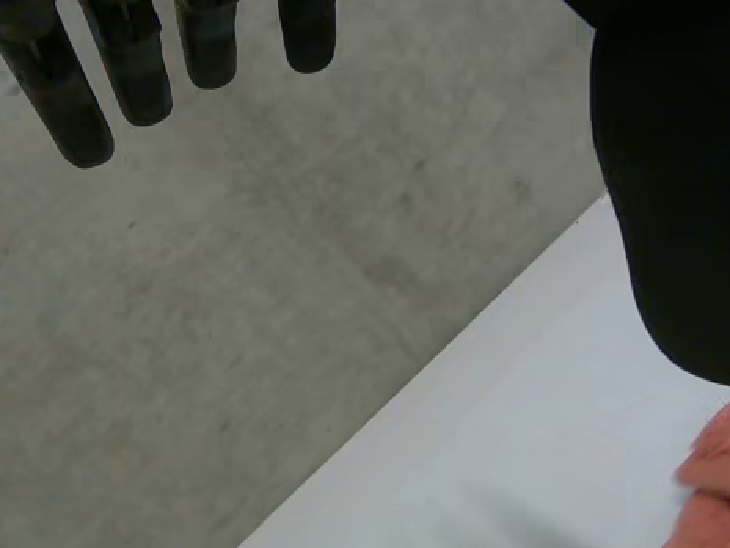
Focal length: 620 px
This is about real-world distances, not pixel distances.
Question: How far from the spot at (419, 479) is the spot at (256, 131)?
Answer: roughly 15 inches

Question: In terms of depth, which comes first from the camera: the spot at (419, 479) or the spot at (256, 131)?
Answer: the spot at (419, 479)

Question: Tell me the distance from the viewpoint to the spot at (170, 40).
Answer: roughly 25 inches

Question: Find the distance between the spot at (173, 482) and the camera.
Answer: roughly 24 inches

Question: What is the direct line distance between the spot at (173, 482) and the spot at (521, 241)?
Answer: roughly 18 inches

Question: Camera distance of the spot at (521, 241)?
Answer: roughly 28 inches

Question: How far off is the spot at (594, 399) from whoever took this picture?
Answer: roughly 15 inches

